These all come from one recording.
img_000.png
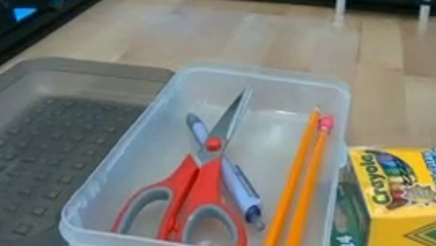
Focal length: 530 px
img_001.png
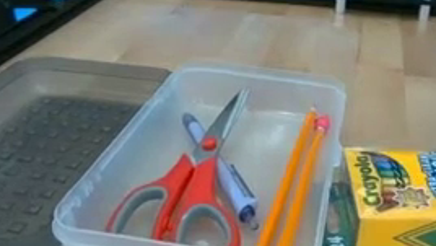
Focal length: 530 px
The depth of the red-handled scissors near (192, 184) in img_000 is 33.1 cm.
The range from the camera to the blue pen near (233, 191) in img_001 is 31.9 cm.
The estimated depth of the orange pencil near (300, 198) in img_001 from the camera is 31.6 cm.
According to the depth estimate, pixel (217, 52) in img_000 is 57.6 cm from the camera.
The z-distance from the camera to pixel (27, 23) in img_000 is 63.2 cm.
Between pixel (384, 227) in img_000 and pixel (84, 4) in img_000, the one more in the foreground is pixel (384, 227) in img_000.
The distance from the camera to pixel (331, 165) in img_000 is 35.3 cm.
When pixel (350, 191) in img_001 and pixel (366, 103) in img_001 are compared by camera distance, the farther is pixel (366, 103) in img_001.
